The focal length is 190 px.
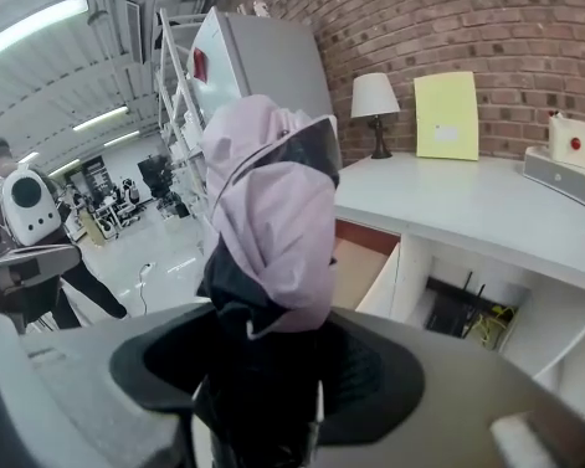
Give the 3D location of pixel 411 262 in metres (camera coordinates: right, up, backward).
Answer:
(0.379, -0.096, -0.565)

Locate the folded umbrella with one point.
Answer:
(270, 206)

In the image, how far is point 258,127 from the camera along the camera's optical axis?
0.089 m

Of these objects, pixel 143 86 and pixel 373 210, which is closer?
pixel 373 210

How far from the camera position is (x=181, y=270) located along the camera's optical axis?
166.7cm

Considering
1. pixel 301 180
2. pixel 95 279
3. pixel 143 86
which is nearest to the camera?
pixel 301 180

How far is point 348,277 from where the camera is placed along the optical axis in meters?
0.646

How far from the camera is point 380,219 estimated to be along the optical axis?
0.439m

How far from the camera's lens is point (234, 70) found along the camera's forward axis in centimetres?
50.1

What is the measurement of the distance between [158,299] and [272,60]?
185.3 centimetres

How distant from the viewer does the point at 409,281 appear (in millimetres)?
621

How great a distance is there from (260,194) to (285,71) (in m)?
0.865

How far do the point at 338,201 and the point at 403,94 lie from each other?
0.634 metres

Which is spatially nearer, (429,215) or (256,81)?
(429,215)

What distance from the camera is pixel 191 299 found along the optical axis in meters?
1.320

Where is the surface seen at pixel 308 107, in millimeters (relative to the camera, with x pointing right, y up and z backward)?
(90, 583, -764)

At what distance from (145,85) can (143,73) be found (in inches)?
19.18

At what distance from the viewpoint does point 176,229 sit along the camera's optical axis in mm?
2626
